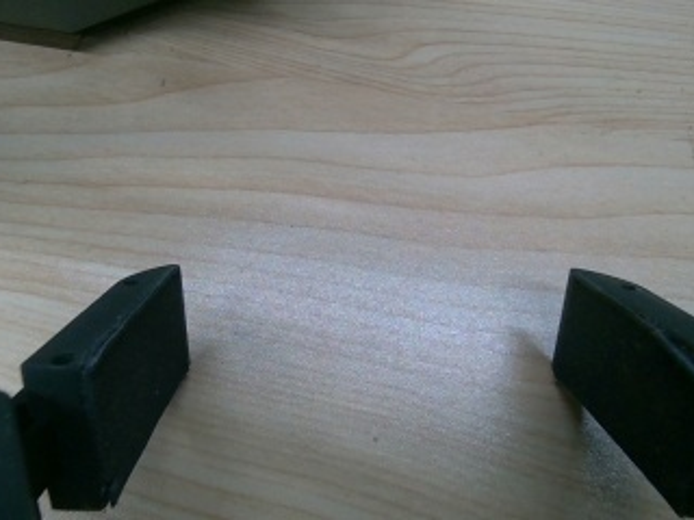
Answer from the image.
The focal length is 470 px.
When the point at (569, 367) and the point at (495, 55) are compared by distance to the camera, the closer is the point at (569, 367).
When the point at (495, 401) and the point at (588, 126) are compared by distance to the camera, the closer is the point at (495, 401).
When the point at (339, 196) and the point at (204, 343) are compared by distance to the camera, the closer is the point at (204, 343).
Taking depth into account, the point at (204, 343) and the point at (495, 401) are 3.4 inches apart.
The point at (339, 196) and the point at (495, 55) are 3.6 inches apart.
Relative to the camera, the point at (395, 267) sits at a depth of 6.0 inches.
